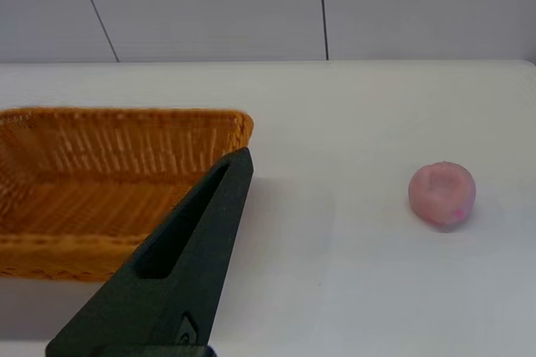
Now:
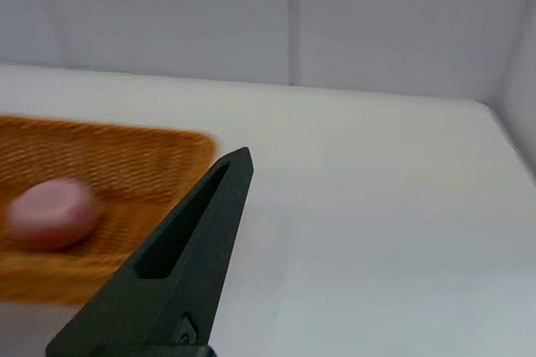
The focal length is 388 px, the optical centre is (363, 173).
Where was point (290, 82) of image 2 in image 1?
[326, 56]
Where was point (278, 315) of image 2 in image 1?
[323, 287]
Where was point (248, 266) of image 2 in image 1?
[291, 240]
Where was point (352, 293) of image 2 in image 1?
[396, 264]
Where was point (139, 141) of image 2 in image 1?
[180, 123]
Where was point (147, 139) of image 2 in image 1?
[186, 120]
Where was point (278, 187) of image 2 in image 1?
[317, 162]
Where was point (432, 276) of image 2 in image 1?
[479, 244]
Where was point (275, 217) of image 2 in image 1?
[315, 191]
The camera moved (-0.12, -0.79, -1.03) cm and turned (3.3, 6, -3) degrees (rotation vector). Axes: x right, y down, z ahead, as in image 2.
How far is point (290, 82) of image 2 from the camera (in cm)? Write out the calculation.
In image 1: (326, 56)
Lens distortion: small
With the camera's turn undone = (326, 56) rotated by (-3.3, -6, 3) degrees = (291, 76)
Disparity in y = 76 − 82 = -6 px, too small to triangulate
Depth ≈ 66.4 cm
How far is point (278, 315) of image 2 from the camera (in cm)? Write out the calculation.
In image 1: (323, 287)
Lens distortion: small
With the camera's turn undone = (323, 287) rotated by (-3.3, -6, 3) degrees = (273, 311)
Disparity in x = 273 − 278 = -5 px, too small to triangulate
Depth ≈ 30.3 cm
